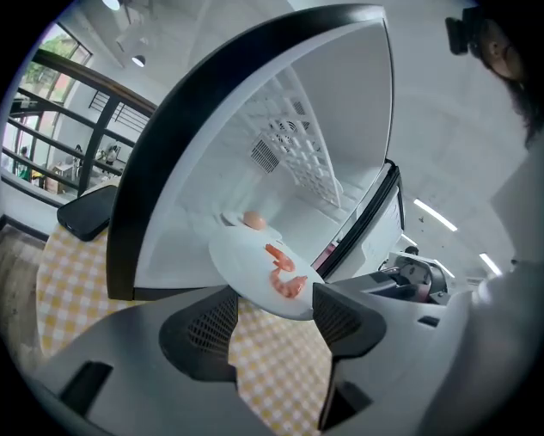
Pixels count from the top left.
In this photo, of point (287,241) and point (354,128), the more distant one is point (287,241).
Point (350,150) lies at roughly 35cm from the camera.
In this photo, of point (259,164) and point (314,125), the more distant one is point (259,164).
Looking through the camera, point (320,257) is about 35cm away.
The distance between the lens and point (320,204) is 38cm.
